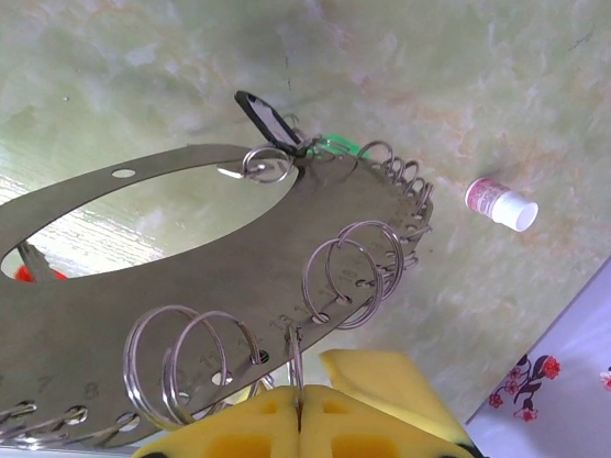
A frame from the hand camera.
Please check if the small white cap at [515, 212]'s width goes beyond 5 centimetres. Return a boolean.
False
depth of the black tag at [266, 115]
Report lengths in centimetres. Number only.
23.1
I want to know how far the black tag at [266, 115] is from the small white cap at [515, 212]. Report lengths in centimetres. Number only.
21.5
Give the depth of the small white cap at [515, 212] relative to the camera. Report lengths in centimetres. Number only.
33.0
